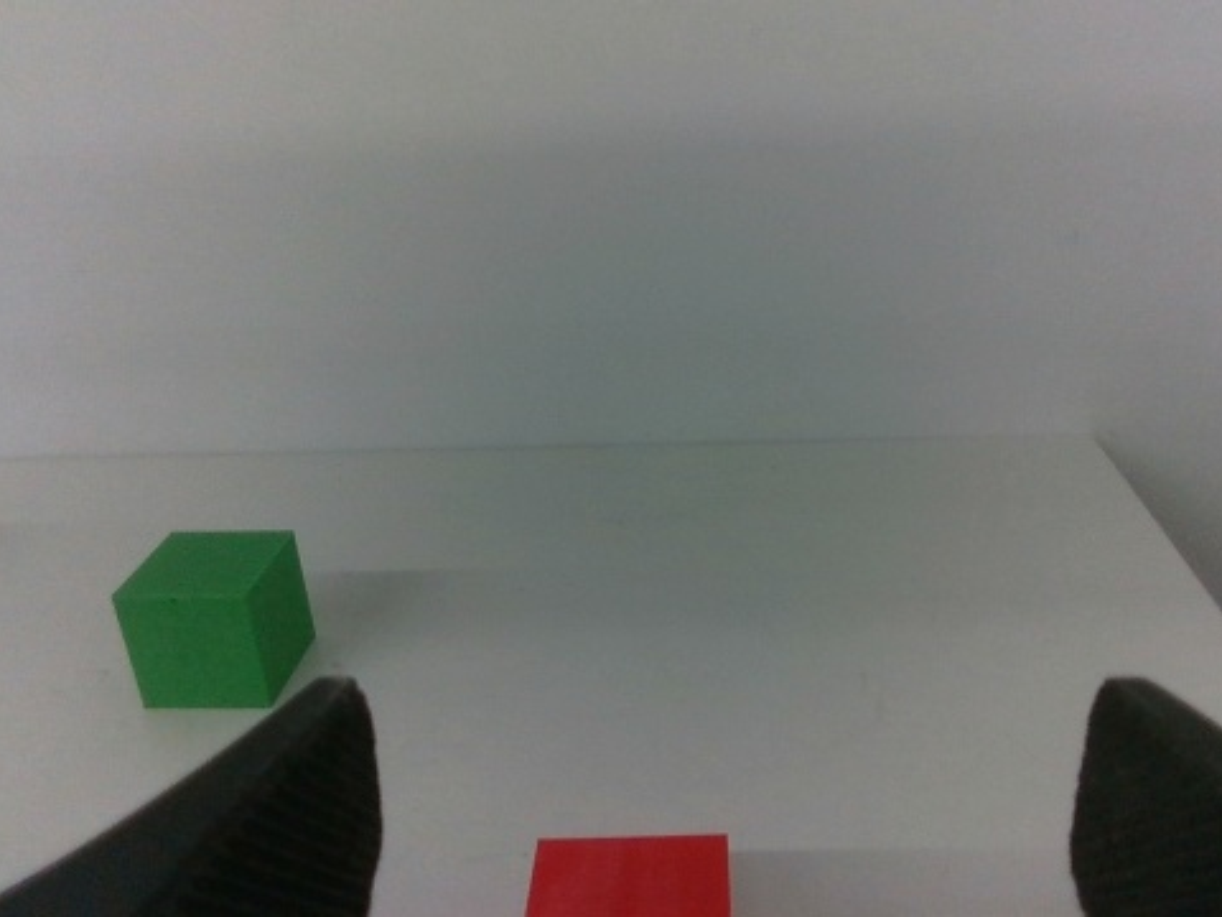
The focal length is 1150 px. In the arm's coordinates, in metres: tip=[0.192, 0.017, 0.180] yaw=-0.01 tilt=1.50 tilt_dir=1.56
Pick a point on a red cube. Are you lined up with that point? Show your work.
Red cube: pixel (627, 874)
Where the gripper would land if it went straight down: below the image
Error right in the image ≈ -0.018 m
Error up in the image ≈ 0.127 m
Image right, in the arm's axes = (cos(yaw), sin(yaw)) = (cos(-0.01), sin(-0.01)) = (1.000, -0.010)
Image up, in the arm's axes = (-sin(yaw), cos(yaw)) = (0.010, 1.000)
Move = error right · image right + error up · image up = -0.018 · (1.000, -0.010) + 0.127 · (0.010, 1.000) = (-0.017, 0.127) m
Target = tip + move = (0.192, 0.017) + (-0.017, 0.127) = (0.175, 0.144) m
Length of the move = √((-0.017)² + 0.127²) = 0.128 m
Lined up (within 0.02 m)? 0.128 ≥ 0.02, so no
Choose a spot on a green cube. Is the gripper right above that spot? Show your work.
Green cube: pixel (215, 615)
Where the gripper would land if it went straight down: below the image
Error right in the image ≈ -0.178 m
Error up in the image ≈ 0.273 m
Image right, in the arm's axes = (cos(yaw), sin(yaw)) = (cos(-0.01), sin(-0.01)) = (1.000, -0.010)
Image up, in the arm's axes = (-sin(yaw), cos(yaw)) = (0.010, 1.000)
Move = error right · image right + error up · image up = -0.178 · (1.000, -0.010) + 0.273 · (0.010, 1.000) = (-0.175, 0.275) m
Target = tip + move = (0.192, 0.017) + (-0.175, 0.275) = (0.017, 0.292) m
Length of the move = √((-0.175)² + 0.275²) = 0.326 m
Lined up (within 0.02 m)? 0.326 ≥ 0.02, so no
